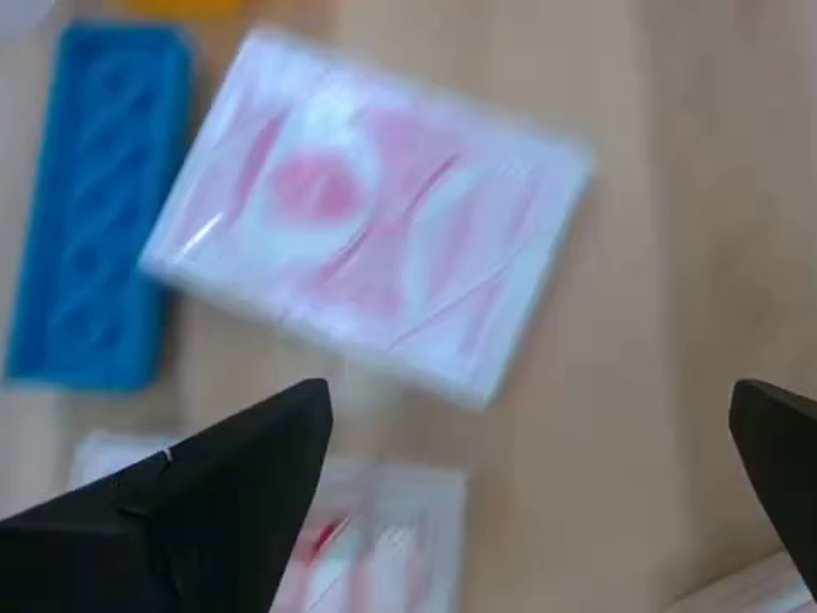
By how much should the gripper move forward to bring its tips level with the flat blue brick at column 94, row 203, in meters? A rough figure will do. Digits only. 0.05
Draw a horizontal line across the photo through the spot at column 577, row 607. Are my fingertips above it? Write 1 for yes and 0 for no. 1
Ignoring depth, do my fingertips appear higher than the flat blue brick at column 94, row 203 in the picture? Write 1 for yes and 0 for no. 0
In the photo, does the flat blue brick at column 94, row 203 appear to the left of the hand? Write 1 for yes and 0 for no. 1
